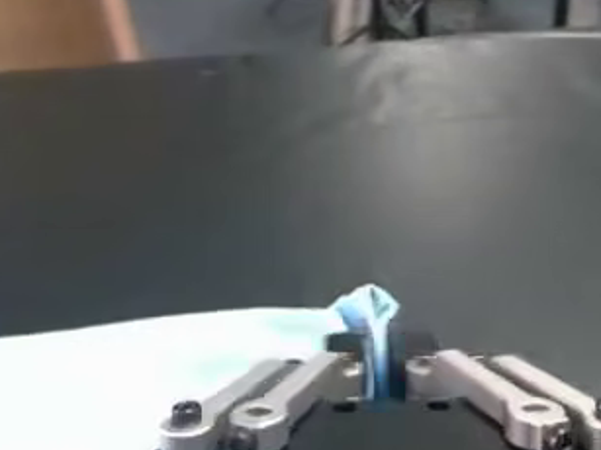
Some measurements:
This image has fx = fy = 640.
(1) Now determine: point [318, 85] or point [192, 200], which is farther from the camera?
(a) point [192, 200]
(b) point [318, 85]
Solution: (b) point [318, 85]
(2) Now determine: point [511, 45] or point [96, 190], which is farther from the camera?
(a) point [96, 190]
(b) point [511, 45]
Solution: (b) point [511, 45]
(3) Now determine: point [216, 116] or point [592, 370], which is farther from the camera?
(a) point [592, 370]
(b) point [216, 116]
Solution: (b) point [216, 116]
